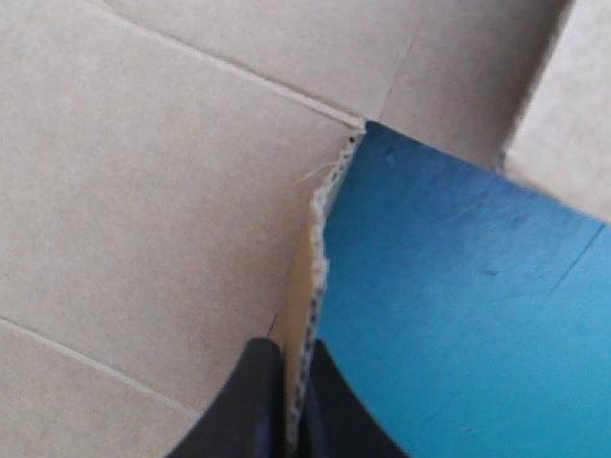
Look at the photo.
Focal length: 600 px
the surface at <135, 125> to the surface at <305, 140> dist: 53 mm
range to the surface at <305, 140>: 184 mm
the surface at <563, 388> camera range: 202 mm
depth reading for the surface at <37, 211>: 194 mm
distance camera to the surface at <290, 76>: 179 mm
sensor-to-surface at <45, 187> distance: 192 mm
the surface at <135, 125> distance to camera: 186 mm
